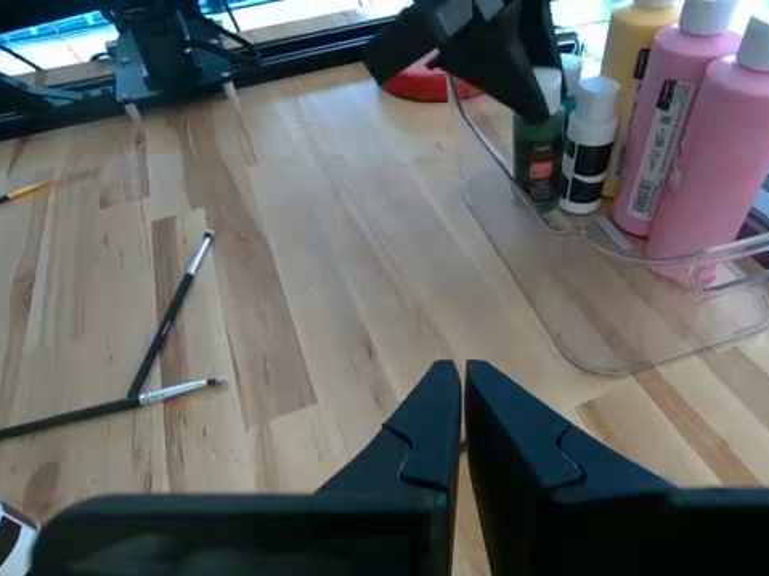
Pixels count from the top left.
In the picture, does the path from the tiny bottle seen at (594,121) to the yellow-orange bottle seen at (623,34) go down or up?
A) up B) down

A) up

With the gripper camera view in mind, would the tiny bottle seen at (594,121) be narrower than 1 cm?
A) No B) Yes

A) No

